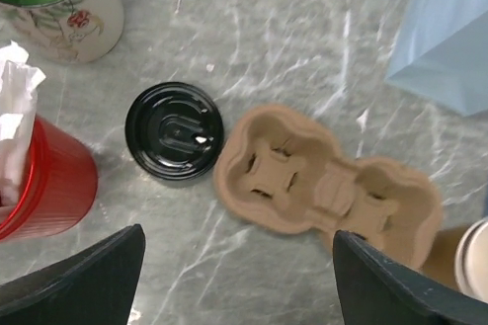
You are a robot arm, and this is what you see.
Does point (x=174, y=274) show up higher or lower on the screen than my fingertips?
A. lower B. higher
A.

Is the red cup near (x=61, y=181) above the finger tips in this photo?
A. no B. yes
B.

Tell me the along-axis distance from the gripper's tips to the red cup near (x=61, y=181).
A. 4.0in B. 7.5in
A.

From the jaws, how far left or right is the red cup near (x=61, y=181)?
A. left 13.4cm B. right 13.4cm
A.

